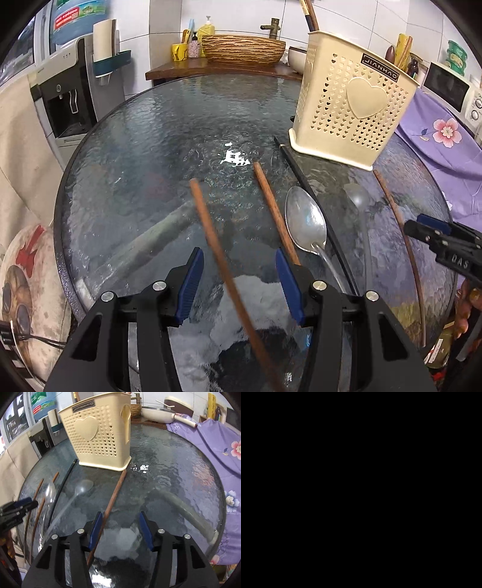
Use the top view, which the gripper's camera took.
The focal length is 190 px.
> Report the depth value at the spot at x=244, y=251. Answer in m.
Its depth is about 0.136 m.
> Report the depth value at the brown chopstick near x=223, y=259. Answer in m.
Its depth is about 0.130 m.
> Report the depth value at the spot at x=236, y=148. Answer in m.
Its depth is about 0.216 m.
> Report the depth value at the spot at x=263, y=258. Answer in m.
Its depth is about 0.133 m.
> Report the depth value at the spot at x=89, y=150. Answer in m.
Its depth is about 0.200 m.
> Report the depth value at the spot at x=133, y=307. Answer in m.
Its depth is about 0.063 m.
